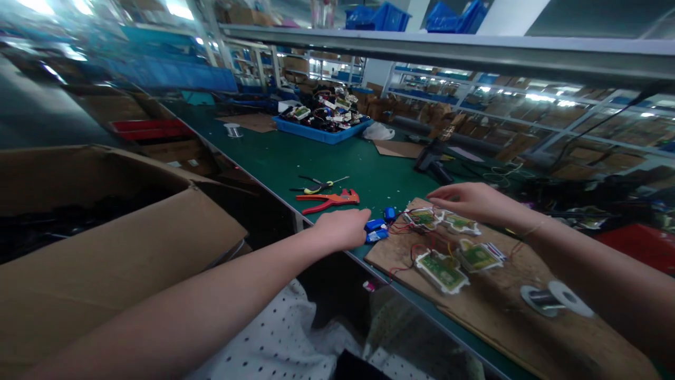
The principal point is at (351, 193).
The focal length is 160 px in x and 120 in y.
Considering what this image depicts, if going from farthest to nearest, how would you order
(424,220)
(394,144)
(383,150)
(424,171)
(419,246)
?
(394,144)
(383,150)
(424,171)
(424,220)
(419,246)

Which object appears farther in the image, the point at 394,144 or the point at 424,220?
the point at 394,144

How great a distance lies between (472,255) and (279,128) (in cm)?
106.5

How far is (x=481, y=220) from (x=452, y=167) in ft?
2.308

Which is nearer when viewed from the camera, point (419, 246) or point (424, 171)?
point (419, 246)

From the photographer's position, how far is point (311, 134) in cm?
81.3

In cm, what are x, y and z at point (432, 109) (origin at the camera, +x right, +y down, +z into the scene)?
(211.2, -290.9, 428.8)

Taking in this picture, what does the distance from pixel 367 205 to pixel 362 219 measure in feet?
0.635

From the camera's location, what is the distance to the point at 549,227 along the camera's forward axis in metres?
0.200

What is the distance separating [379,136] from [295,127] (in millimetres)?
473

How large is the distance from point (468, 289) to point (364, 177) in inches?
18.68

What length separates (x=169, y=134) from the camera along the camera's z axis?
125.9 cm

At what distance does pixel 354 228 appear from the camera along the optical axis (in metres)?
0.259

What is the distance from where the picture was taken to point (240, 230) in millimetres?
483

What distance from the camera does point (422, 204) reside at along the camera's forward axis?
0.489 m

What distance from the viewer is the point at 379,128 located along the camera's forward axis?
96.7 centimetres

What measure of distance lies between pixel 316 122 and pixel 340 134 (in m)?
0.136

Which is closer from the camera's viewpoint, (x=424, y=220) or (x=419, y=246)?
(x=419, y=246)

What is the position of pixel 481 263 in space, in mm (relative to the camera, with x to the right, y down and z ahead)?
(271, 196, 343)

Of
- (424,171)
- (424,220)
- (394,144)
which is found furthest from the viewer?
(394,144)

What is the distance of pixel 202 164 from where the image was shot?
5.152 feet

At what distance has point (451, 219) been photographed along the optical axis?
0.446 metres

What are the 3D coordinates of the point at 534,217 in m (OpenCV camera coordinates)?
(0.238, 0.041, 0.213)
